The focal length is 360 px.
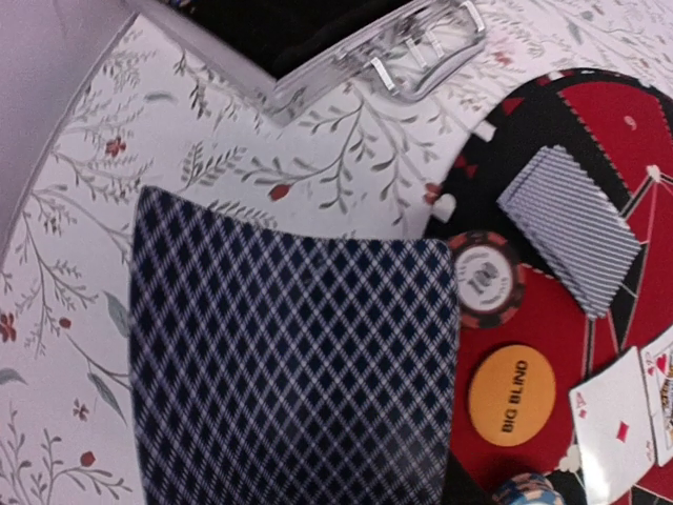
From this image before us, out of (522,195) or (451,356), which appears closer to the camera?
(451,356)

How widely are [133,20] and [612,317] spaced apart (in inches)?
14.71

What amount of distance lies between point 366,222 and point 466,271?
0.178ft

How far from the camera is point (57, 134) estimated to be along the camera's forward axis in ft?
0.568

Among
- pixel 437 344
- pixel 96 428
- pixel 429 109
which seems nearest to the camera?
pixel 437 344

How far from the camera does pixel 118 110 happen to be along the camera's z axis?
0.179m

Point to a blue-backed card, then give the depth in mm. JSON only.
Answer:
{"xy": [294, 369], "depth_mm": 55}

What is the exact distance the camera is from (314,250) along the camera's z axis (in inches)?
2.36

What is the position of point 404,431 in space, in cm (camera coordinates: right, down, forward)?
(1.2, 3.2, 5.7)

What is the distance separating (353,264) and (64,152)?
209 millimetres

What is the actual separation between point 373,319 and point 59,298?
6.94 inches

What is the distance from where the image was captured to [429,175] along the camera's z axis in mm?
176

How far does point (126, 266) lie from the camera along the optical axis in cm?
15.6

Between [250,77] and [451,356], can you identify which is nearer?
[451,356]

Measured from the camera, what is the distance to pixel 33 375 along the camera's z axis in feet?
0.449

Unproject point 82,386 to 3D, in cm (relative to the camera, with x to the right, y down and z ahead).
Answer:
(-12.4, 6.9, 13.8)

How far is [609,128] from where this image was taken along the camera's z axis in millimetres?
195

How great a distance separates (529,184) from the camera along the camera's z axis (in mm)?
171
